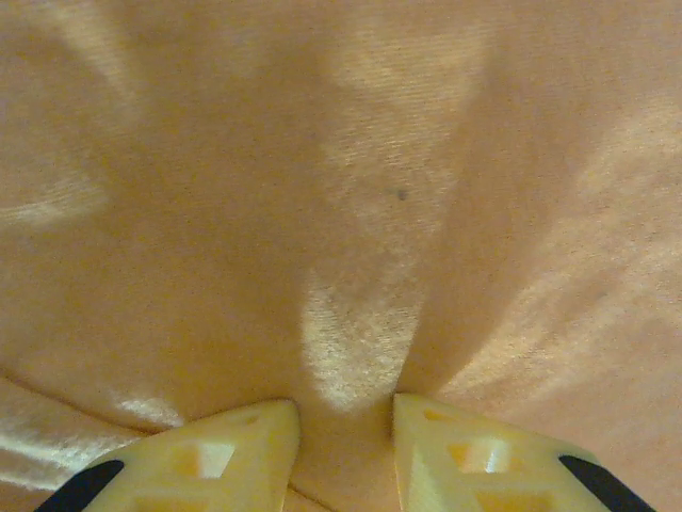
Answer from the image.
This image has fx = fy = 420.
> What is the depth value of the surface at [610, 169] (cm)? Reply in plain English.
It's roughly 8.0 centimetres from the lens.
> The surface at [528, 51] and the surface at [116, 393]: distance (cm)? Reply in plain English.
Roughly 9.9 centimetres.
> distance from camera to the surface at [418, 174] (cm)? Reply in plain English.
It's about 7.5 centimetres away.
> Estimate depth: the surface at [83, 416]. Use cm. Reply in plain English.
8.4 centimetres or so.
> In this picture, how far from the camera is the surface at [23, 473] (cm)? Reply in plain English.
It's 8.6 centimetres away.
